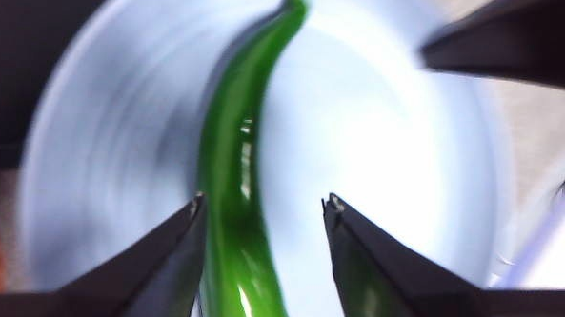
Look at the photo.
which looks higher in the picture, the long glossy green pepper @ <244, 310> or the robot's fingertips the robot's fingertips
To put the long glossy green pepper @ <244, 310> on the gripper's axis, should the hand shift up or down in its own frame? down
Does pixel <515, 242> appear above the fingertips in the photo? no
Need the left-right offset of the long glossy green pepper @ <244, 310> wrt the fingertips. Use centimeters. left by 1.1 cm
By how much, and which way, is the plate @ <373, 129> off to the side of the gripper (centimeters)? right by 6.0 cm
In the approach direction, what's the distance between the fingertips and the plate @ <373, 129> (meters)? 0.115 m
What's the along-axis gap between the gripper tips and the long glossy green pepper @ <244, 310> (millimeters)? 44 mm
